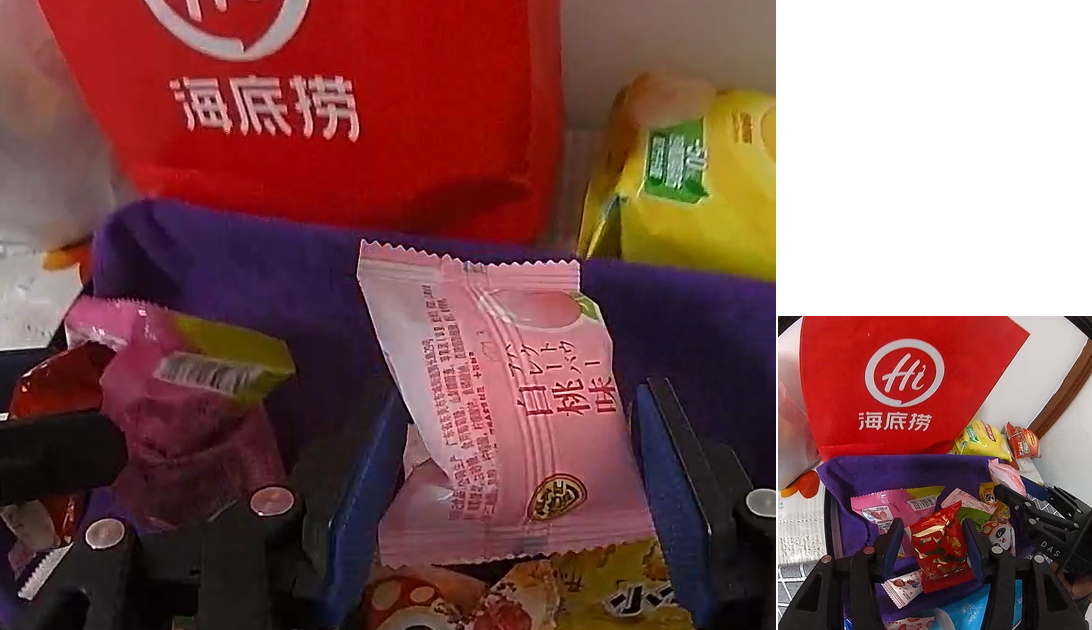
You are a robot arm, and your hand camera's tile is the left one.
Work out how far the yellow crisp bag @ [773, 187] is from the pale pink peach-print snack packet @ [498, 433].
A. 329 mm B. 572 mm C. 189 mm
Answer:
C. 189 mm
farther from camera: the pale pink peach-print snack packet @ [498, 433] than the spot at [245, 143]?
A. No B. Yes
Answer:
A. No
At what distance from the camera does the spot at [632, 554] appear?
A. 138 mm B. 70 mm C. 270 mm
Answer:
A. 138 mm
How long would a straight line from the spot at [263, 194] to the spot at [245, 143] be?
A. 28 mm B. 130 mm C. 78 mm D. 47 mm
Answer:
A. 28 mm
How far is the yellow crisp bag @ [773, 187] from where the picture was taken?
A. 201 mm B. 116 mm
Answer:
A. 201 mm
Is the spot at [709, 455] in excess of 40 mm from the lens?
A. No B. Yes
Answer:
B. Yes
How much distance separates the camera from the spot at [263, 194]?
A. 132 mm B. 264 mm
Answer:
B. 264 mm
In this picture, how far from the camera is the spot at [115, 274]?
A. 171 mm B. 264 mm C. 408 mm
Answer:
B. 264 mm
